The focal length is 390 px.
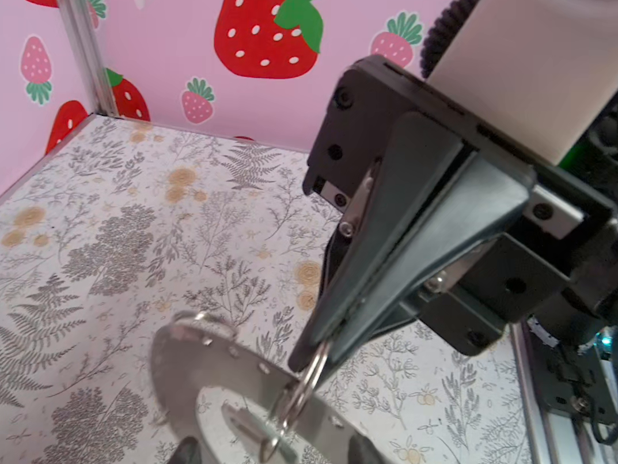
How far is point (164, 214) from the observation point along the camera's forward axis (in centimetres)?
54.8

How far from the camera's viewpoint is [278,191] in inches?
23.76

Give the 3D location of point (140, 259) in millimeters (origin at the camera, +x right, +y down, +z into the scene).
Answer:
(-222, 34, 489)

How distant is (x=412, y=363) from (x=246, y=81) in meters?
0.51

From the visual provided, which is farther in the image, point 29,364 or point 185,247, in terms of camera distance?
point 185,247

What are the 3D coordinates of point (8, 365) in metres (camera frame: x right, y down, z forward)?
(-0.317, 0.131, 0.381)

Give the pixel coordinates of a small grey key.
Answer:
[250, 422]

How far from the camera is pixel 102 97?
739 millimetres

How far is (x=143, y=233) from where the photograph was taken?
0.52 metres

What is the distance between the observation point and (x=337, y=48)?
2.019 ft

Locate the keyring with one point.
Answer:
[220, 350]

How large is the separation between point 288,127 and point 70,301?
0.46 meters

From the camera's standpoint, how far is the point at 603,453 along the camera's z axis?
1.278 ft

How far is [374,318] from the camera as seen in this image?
0.318 feet

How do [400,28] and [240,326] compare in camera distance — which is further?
[400,28]

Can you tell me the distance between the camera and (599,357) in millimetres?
458

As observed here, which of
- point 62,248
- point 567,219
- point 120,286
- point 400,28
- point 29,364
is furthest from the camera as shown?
point 400,28

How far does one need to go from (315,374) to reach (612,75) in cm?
10.4

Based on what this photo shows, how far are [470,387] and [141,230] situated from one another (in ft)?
1.46
